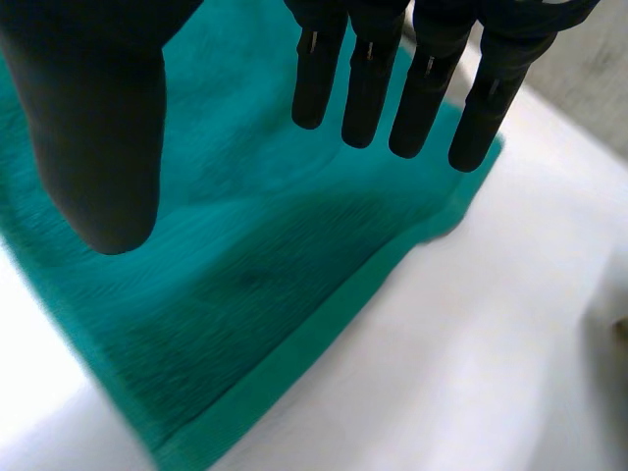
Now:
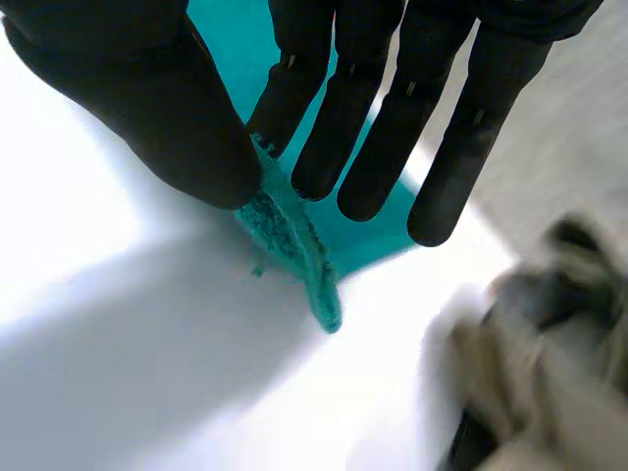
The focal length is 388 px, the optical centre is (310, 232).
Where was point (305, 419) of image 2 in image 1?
[478, 445]
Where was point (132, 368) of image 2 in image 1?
[322, 424]
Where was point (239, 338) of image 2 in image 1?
[402, 375]
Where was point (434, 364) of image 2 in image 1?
[599, 359]
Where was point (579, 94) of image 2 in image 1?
out of view
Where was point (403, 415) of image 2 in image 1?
[576, 424]
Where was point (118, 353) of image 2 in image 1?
[308, 413]
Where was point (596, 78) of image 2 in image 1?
out of view
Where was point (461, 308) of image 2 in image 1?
[619, 284]
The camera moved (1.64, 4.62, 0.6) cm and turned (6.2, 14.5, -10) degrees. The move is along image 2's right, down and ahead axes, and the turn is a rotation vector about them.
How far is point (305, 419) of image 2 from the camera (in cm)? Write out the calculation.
In image 1: (478, 445)
Lens distortion: small
Corrected for the turn = (478, 445) rotated by (-6.2, -14.5, 10) degrees = (337, 506)
Parallax in y = 506 - 419 = 87 px
Pixels from centre = 506 - 232 = 274 px
Depth = (focal length * move down - pixels from centre * move ahead) / parallax = (388 * 4.62 - 274 * 0.6) / 87 = (1792.56 - 164.4) / 87 = 1628.16 / 87 = 18.7 cm
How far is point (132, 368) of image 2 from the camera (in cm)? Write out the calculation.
In image 1: (322, 424)
Lens distortion: small
Corrected for the turn = (322, 424) rotated by (-6.2, -14.5, 10) degrees = (179, 478)
Parallax in y = 478 - 368 = 110 px
Pixels from centre = 478 - 232 = 246 px
Depth = (focal length * move down - pixels from centre * move ahead) / parallax = (388 * 4.62 - 246 * 0.6) / 110 = (1792.56 - 147.6) / 110 = 1644.96 / 110 = 15.0 cm
